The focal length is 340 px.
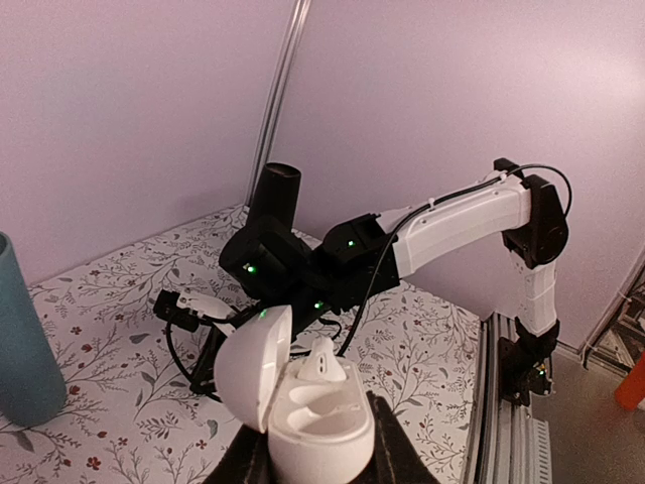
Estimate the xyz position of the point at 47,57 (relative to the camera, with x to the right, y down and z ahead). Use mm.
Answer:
(-372, -246, 324)

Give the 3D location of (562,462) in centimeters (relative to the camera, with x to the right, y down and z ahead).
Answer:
(40.7, 37.6, 38.8)

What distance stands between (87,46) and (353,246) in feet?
1.556

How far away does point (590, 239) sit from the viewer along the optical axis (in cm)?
61.9

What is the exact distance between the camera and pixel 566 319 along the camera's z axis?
690 millimetres

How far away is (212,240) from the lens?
73.7 cm

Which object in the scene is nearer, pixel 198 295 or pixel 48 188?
pixel 198 295

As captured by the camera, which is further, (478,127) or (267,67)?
(267,67)

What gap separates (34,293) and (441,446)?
672 millimetres

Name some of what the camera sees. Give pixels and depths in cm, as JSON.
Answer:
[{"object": "white charging case", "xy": [312, 418], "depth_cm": 6.6}]

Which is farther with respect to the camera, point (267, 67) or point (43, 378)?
point (267, 67)

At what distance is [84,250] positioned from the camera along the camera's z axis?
1.727 ft

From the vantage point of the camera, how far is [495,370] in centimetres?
58.3

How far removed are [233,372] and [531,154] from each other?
2.519ft

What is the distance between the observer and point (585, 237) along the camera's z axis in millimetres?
624

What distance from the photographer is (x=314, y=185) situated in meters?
0.904

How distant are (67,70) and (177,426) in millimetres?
504

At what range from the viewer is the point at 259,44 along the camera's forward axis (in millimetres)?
720
